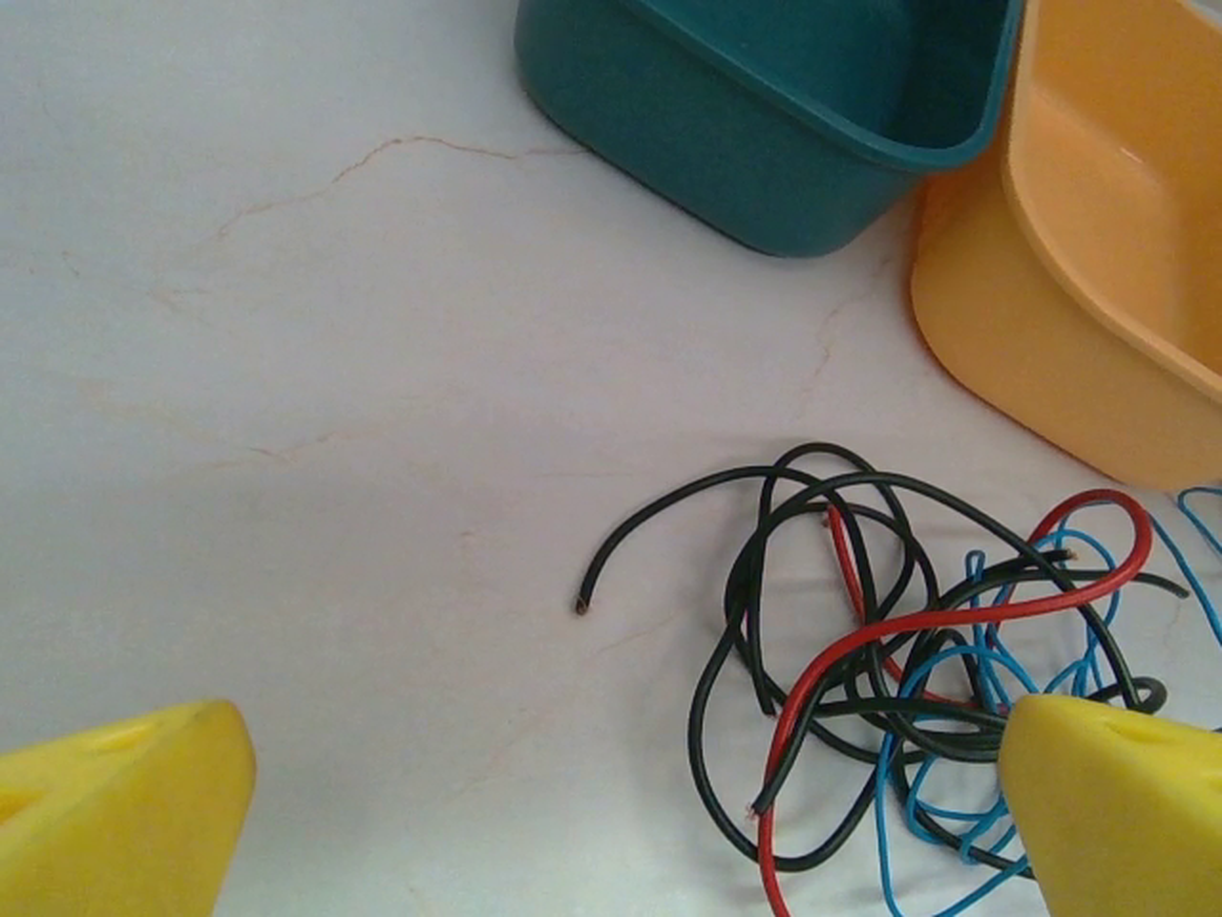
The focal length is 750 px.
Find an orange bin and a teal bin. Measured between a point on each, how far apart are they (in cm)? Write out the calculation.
Orange bin: pixel (1066, 266), depth ~ 21.8 cm
Teal bin: pixel (783, 119), depth ~ 21.0 cm
Difference across the image ~ 9.3 cm
Depth difference = 21.8 - 21.0 = 0.8 cm
Total distance = sqrt(difference across the image**2 + depth difference**2) = sqrt(9.3**2 + 0.8**2) = 9.3 cm
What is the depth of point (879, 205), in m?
0.240
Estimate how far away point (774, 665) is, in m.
0.205
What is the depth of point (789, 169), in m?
0.224
